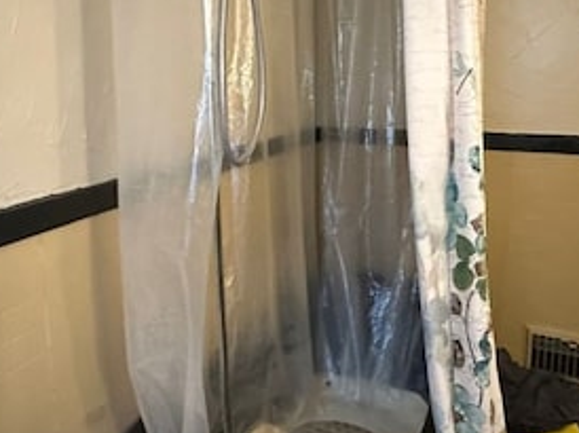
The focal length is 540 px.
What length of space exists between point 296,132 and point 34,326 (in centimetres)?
80

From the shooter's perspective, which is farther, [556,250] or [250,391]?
[556,250]

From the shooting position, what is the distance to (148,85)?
93cm

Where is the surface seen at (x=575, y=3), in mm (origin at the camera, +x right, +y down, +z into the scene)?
(914, -694, 1686)

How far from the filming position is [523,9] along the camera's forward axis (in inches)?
68.6

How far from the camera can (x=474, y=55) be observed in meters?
0.99

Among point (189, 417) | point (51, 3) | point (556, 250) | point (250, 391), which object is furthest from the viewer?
point (556, 250)

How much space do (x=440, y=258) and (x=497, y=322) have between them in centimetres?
111

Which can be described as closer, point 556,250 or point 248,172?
point 248,172

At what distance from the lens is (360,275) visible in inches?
64.6

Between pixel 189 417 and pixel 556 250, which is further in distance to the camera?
pixel 556 250

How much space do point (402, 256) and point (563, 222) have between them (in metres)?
0.69

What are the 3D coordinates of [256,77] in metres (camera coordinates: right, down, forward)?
(-0.08, -0.32, 1.18)

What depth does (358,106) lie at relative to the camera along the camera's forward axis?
151cm

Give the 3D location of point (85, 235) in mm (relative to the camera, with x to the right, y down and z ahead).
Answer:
(-407, 30, 1069)

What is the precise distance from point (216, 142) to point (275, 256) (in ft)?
1.87

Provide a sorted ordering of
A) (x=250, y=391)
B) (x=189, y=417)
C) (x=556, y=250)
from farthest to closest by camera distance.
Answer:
(x=556, y=250) → (x=250, y=391) → (x=189, y=417)

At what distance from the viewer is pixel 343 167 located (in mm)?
1581

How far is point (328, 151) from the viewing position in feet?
5.21

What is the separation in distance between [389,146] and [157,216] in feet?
2.49

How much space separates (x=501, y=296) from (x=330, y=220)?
0.79 meters

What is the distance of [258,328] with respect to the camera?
1396mm

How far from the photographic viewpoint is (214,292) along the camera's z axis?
3.80ft
